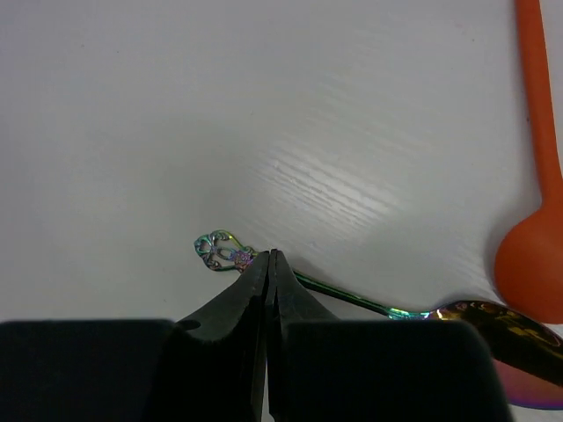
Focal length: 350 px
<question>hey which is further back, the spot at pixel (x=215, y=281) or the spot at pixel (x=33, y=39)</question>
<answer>the spot at pixel (x=33, y=39)</answer>
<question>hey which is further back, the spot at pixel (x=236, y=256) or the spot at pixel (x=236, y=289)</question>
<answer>the spot at pixel (x=236, y=256)</answer>
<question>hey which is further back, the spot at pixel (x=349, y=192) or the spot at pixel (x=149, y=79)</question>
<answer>the spot at pixel (x=149, y=79)</answer>
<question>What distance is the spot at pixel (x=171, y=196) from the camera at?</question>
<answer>0.184 metres</answer>
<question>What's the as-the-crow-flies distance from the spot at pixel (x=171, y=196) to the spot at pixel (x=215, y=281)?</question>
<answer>0.051 metres</answer>
